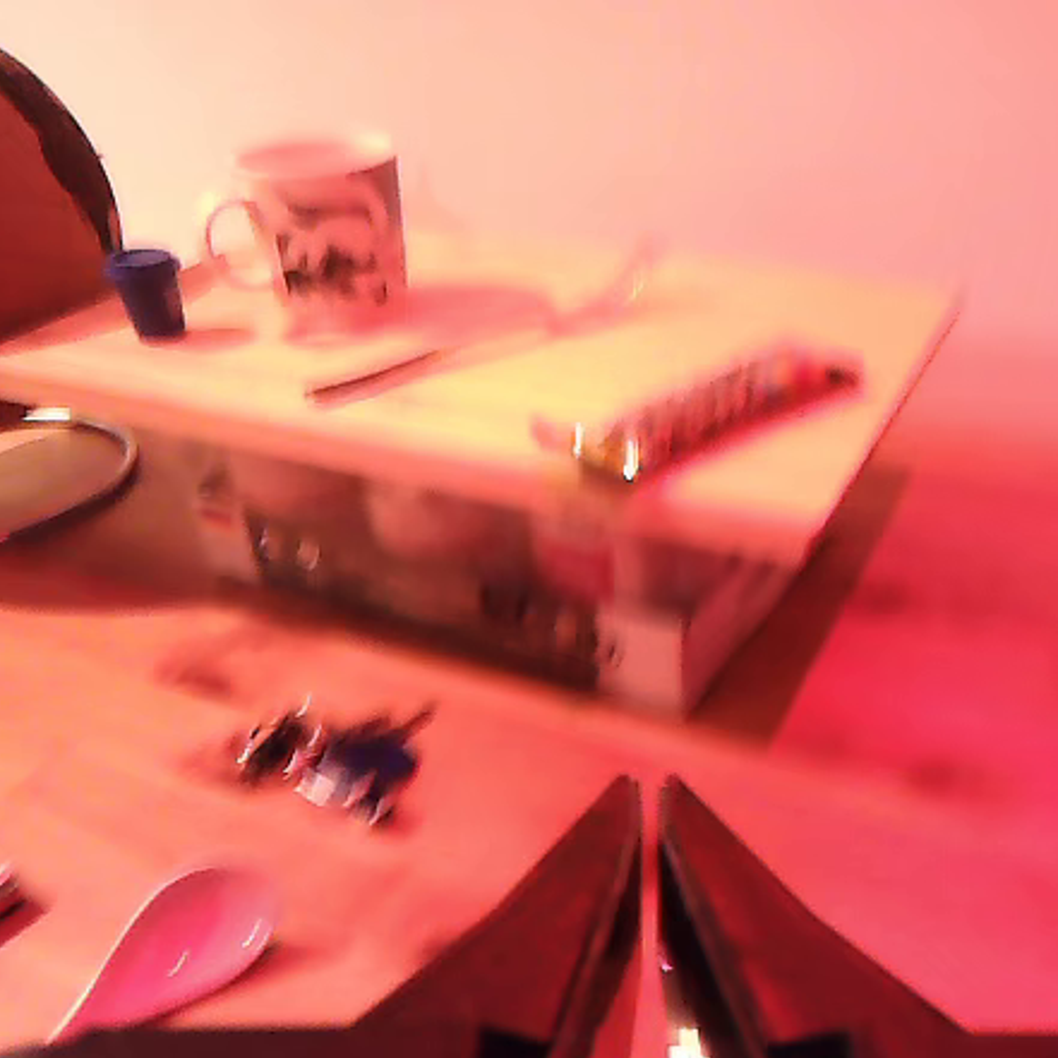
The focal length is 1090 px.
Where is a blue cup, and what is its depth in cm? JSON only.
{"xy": [142, 274], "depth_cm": 56.2}
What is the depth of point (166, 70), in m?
0.883
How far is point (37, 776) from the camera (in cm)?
50.8
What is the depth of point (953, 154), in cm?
68.0
